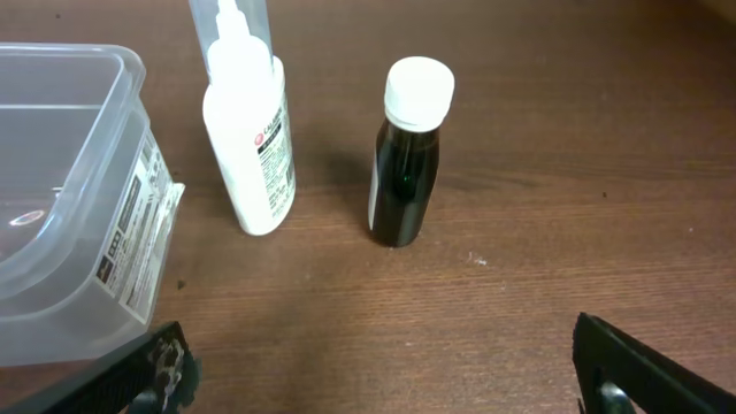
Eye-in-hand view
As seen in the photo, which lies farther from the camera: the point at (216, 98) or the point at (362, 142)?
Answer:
the point at (362, 142)
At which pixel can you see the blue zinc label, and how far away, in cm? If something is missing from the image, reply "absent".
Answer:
absent
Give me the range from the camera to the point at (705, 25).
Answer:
45.7 centimeters
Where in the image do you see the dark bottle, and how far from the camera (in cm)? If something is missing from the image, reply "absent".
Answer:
(408, 155), 18.1 centimeters
